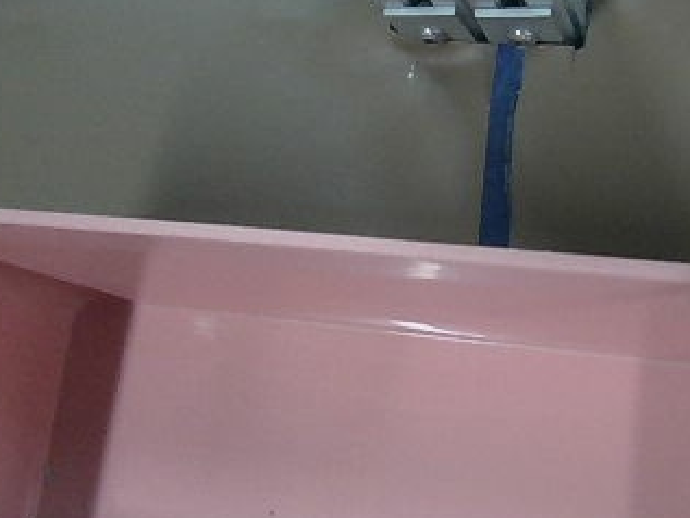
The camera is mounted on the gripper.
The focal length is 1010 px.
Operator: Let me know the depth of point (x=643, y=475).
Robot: About 29.4 centimeters.
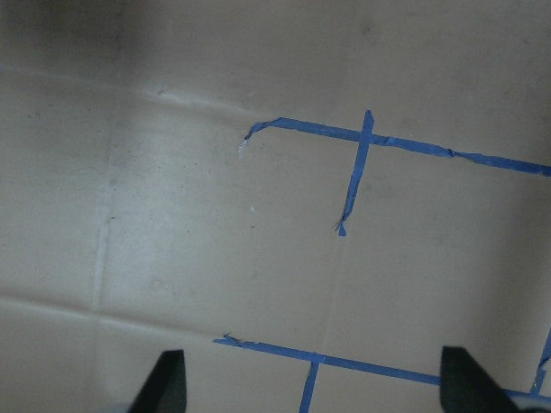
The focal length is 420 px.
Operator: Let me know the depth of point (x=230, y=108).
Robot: About 41.7 centimeters.
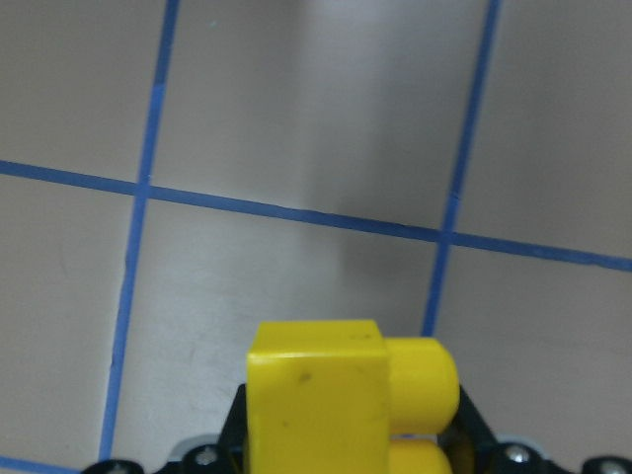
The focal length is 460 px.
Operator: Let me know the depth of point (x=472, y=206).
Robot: About 37.6 centimeters.
